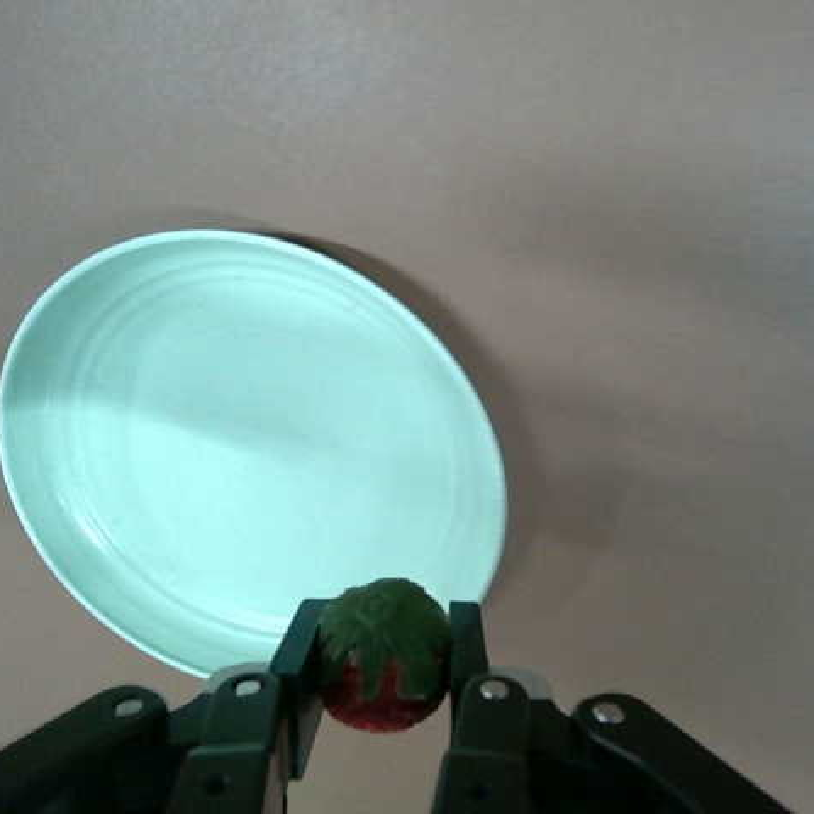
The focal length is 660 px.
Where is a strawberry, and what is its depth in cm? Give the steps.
Position in the image: (384, 652)
Edges: (384, 579), (384, 731)
Span in the image = 731 − 579 = 152 px
True span ≈ 3.0 cm
Distance from the camera = focal length × true span / span in the image = 660 × 3.0 / 152 = 13.0 cm
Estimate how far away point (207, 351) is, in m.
0.252
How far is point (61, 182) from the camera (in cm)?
23.7
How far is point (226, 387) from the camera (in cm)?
25.7
